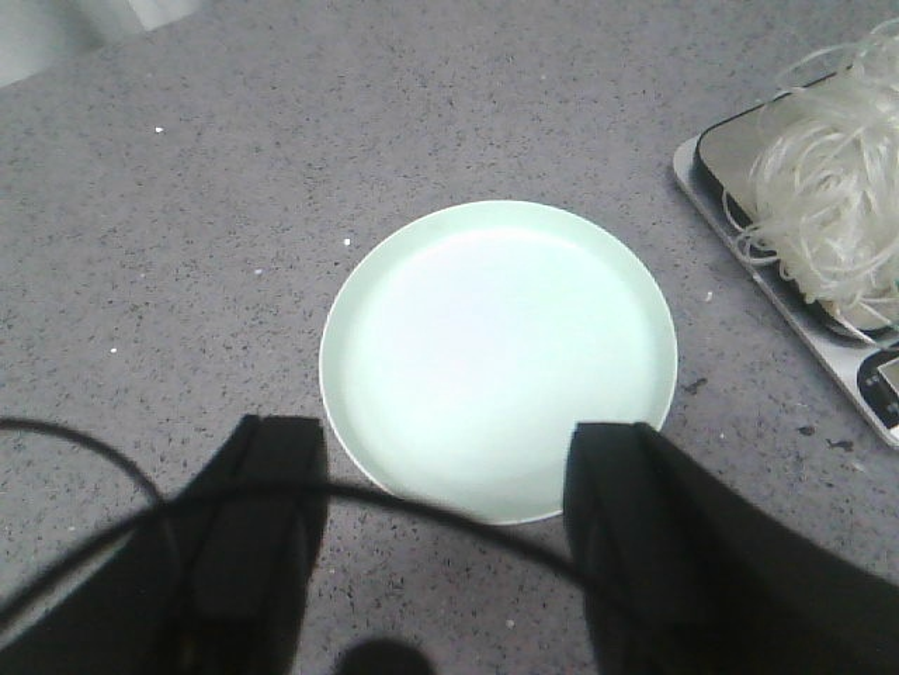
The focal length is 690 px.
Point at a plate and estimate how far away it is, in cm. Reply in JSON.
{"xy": [500, 324], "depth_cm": 38.0}
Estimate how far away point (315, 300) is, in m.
0.408
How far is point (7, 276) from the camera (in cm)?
44.9
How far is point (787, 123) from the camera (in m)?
0.378
